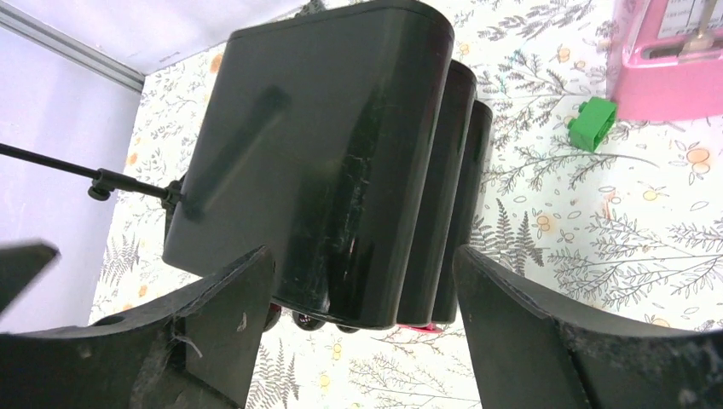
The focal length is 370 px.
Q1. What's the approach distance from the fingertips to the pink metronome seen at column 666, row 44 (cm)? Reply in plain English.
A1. That'd be 15.6cm.

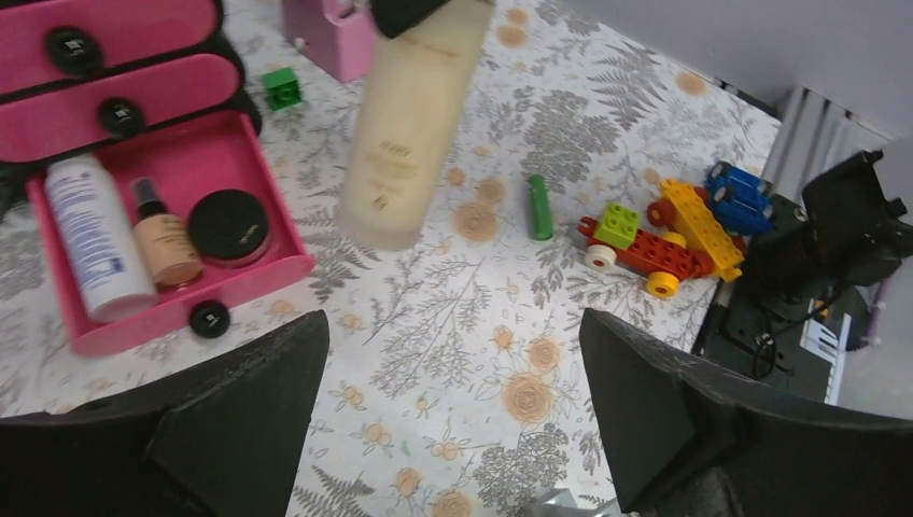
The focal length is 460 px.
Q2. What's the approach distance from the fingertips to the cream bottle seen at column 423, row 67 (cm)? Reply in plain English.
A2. That'd be 8.7cm.

